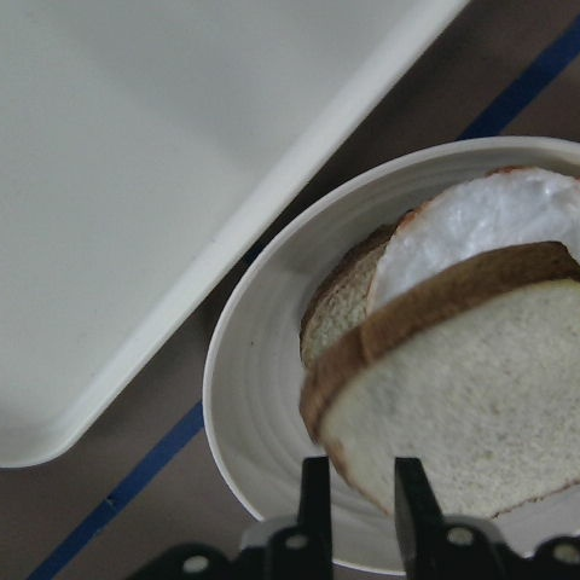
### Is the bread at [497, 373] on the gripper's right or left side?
right

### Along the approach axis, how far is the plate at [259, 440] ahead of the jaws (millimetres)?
67

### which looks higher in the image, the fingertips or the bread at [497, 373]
the bread at [497, 373]

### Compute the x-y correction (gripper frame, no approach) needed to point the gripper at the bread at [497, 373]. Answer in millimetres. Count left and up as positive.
(-43, 30)

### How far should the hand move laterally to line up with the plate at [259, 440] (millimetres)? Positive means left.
37

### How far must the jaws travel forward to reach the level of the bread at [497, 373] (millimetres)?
18

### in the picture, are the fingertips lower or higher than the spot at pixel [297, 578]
higher

